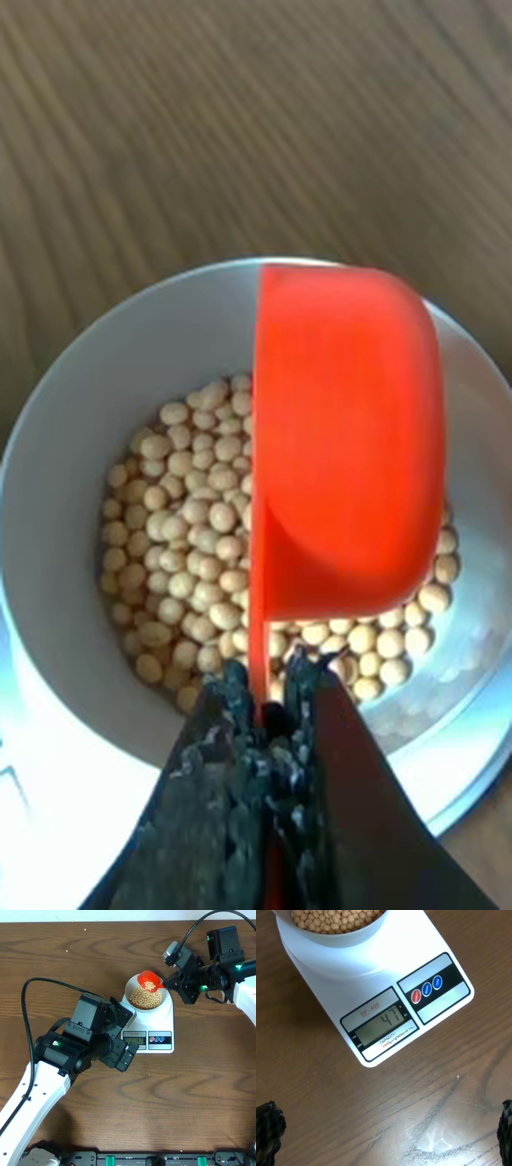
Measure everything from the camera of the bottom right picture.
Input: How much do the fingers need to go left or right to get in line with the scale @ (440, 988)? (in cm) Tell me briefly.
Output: Laterally, the scale @ (440, 988) lies away from the gripper tips by 5.3 centimeters to the right.
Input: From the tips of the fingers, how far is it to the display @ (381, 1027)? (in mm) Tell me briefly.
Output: The gap between the jaw tips and the display @ (381, 1027) is about 159 millimeters.
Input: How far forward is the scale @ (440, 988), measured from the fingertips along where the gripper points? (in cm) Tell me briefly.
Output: Looking down the gripper's axis, the fingertips are behind the scale @ (440, 988) by 18.3 centimeters.
